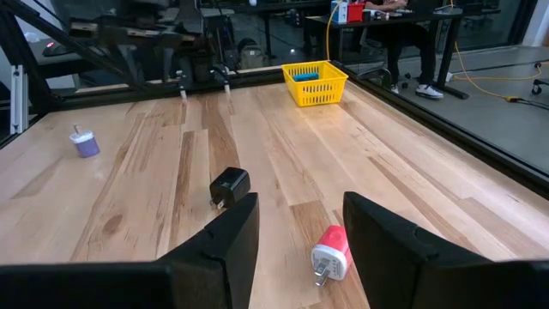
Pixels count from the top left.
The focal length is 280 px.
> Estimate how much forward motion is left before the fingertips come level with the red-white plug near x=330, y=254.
Approx. 8.3 centimeters.
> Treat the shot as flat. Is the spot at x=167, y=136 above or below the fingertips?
The spot at x=167, y=136 appears above the fingertips in the shot.
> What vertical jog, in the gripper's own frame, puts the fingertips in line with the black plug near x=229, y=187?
The up/down move of the end effector in its own frame that lines it up with the black plug near x=229, y=187 is 8.6 centimeters down.
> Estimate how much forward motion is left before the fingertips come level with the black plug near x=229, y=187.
Approx. 18.0 centimeters.
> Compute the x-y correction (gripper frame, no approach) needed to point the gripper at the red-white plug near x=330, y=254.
It's 3.1 centimeters to the right and 9.5 centimeters down in the gripper's frame.
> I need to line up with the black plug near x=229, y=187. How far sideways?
That's 6.5 centimeters to the left.
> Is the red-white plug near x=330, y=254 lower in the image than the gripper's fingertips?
Yes.
